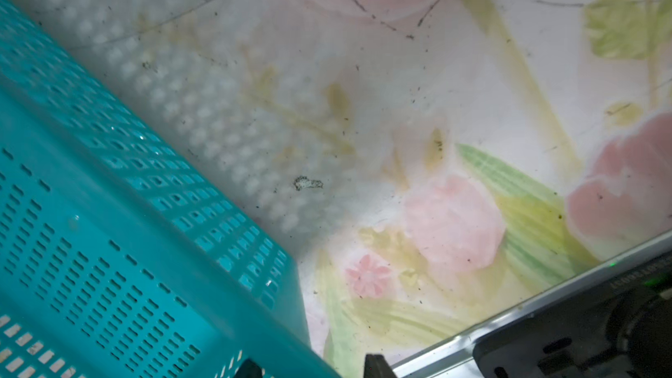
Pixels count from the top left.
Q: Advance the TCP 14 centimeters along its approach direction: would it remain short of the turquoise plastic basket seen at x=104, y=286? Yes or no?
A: No.
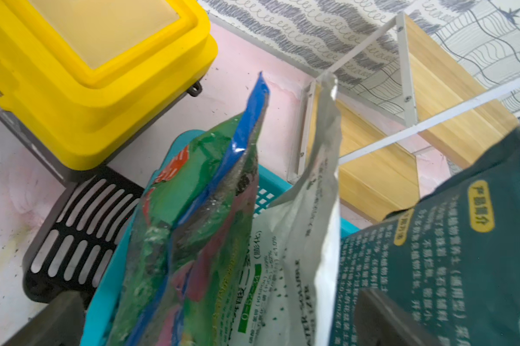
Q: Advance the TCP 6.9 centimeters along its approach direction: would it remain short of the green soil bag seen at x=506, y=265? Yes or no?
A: No.
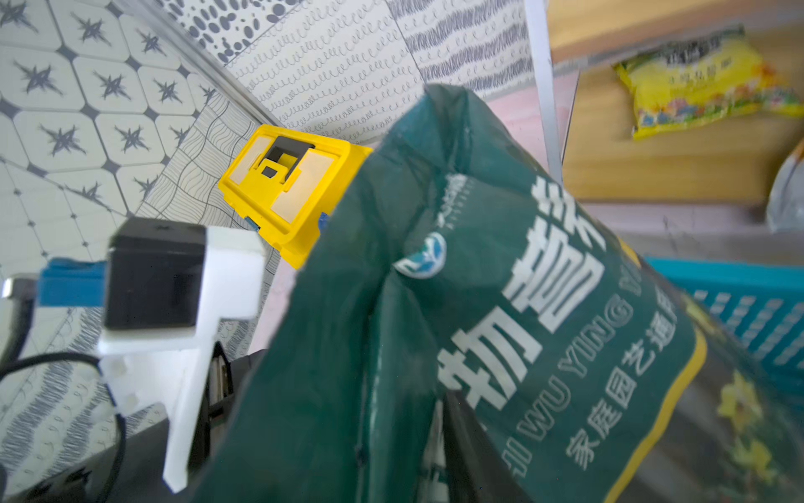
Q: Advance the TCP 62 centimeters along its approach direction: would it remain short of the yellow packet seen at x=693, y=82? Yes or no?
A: No.
